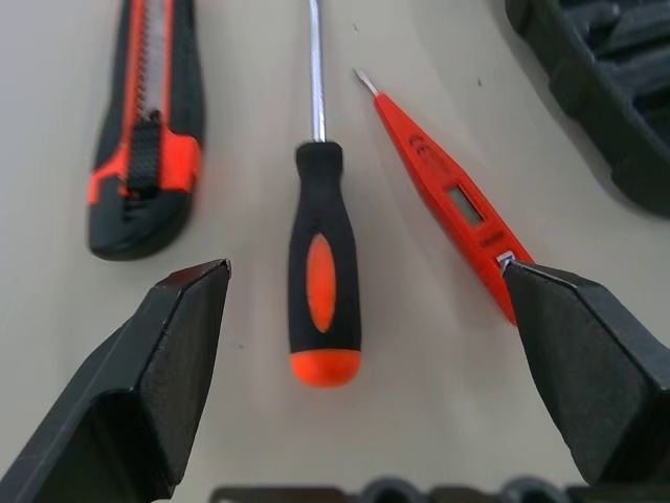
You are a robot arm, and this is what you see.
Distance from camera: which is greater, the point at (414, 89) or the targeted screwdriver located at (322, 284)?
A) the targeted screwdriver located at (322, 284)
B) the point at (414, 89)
B
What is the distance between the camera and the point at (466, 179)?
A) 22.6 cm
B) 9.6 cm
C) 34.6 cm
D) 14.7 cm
D
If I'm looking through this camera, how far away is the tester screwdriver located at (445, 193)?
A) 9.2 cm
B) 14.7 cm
B
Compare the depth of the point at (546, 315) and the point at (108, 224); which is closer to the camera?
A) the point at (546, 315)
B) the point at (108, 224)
A
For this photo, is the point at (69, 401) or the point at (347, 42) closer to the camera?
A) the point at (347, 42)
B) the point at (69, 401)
B
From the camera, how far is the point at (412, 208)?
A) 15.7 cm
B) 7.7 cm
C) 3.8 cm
A
